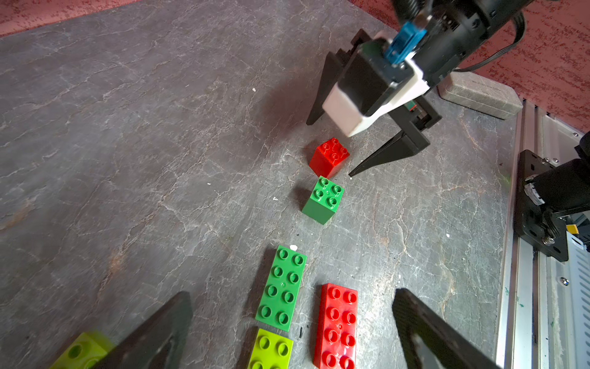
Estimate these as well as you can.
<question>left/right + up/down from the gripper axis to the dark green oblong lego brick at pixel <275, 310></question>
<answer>left: 0.6 in; down: 3.6 in</answer>
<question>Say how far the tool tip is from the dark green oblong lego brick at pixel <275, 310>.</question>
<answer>4.2 in</answer>
